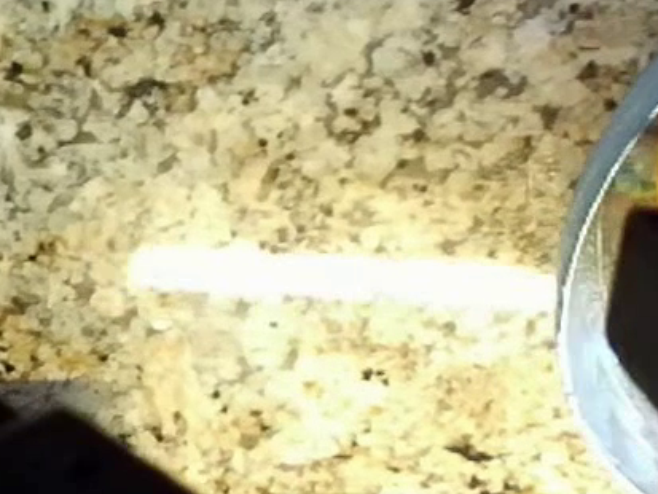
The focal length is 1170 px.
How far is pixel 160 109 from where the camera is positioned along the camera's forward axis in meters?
0.51

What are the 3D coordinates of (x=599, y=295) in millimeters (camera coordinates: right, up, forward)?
(106, -19, 511)

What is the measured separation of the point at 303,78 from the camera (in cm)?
51.4

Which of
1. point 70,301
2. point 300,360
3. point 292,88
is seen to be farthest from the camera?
point 300,360

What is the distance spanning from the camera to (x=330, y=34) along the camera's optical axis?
1.657ft

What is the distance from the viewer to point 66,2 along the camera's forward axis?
47.4cm

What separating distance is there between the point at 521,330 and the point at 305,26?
0.657ft

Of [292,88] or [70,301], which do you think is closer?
[292,88]

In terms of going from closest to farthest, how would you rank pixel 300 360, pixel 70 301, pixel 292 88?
pixel 292 88, pixel 70 301, pixel 300 360

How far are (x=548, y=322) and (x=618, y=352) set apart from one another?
44.4cm

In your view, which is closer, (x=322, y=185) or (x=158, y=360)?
(x=322, y=185)

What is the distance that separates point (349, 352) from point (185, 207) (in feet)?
0.39

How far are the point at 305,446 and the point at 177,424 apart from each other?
0.07 metres

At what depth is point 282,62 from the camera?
20.00 inches

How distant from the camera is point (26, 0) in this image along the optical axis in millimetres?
470

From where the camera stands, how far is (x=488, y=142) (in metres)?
0.55

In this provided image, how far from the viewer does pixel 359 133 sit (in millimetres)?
533

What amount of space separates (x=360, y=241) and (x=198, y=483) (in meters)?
0.17

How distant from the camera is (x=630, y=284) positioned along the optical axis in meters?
0.17

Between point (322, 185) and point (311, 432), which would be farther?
point (311, 432)

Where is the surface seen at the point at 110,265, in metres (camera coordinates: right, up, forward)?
(-0.103, -0.009, 0.547)

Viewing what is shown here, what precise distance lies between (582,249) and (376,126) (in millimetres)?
104

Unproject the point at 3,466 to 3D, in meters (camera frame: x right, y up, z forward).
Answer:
(-0.025, -0.017, 0.090)
